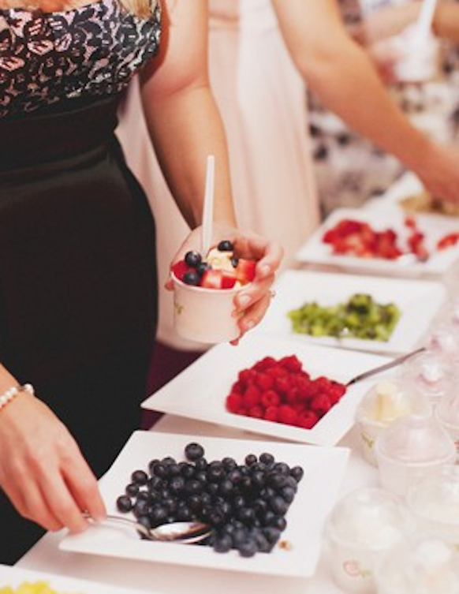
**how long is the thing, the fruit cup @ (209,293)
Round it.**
~0.1 m

